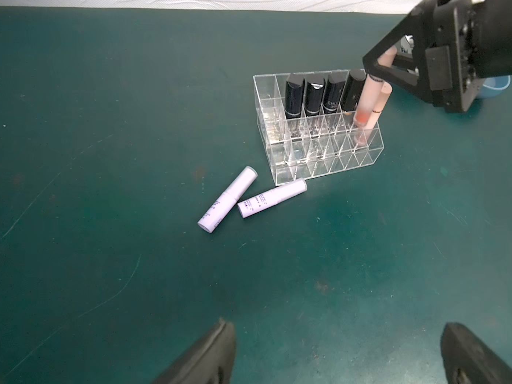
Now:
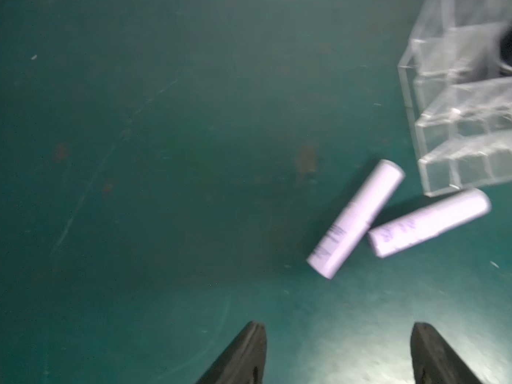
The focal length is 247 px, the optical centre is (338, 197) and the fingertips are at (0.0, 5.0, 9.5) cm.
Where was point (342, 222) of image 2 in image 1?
[219, 198]
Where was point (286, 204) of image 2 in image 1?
[184, 196]
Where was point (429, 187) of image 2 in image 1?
[277, 181]
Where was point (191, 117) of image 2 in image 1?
[120, 154]
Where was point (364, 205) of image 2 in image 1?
[233, 189]
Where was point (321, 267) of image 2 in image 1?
[206, 224]
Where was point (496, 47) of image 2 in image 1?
[286, 105]
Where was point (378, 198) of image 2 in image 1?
[242, 185]
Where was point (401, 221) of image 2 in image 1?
[256, 196]
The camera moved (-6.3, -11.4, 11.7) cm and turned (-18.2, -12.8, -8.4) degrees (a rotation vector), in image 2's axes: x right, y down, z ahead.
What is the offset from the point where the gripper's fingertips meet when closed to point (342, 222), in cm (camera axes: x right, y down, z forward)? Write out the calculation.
Match in image 1: (219, 198)
Lens distortion: small
With the camera's turn undone = (219, 198) rotated by (18.2, 12.8, 8.4) degrees = (283, 106)
Shift in y = 106 − 222 = -116 px
Pixels from centre = 106 − 197 = -91 px
Depth = (focal length × move down − pixels from centre × move ahead) / shift = (247 × (-11.4) − (-91) × 11.7) / (-116) = (-2815.8 − (-1064.7)) / (-116) = -1751.1 / (-116) = 15.1 cm
Right of the camera = (x − centre x) × depth / focal length = (342 − 338) × 15.1 / 247 = 0.2 cm
Down from the camera = (y − centre y) × depth / focal length = (222 − 197) × 15.1 / 247 = 1.5 cm
From the fingertips = (right, down, depth) − fingertips = (0.2, 1.5, 15.1) − (0.0, 5.0, 9.5) = (0.2, -3.5, 5.6) cm
Would closing now pinch that exact spot? no
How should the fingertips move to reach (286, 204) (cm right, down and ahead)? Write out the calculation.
Match in image 1: (184, 196)
Lens distortion: small
With the camera's turn undone = (184, 196) rotated by (18.2, 12.8, 8.4) degrees = (253, 101)
Shift in y = 101 − 204 = -103 px
Pixels from centre = 101 − 197 = -96 px
Depth = (focal length × move down − pixels from centre × move ahead) / shift = (247 × (-11.4) − (-96) × 11.7) / (-103) = (-2815.8 − (-1123.2)) / (-103) = -1692.6 / (-103) = 16.4 cm
Right of the camera = (x − centre x) × depth / focal length = (286 − 338) × 16.4 / 247 = -3.5 cm
Down from the camera = (y − centre y) × depth / focal length = (204 − 197) × 16.4 / 247 = 0.5 cm
From the fingertips = (right, down, depth) − fingertips = (-3.5, 0.5, 16.4) − (0.0, 5.0, 9.5) = (-3.5, -4.5, 6.9) cm
Would closing now pinch that exact spot? no
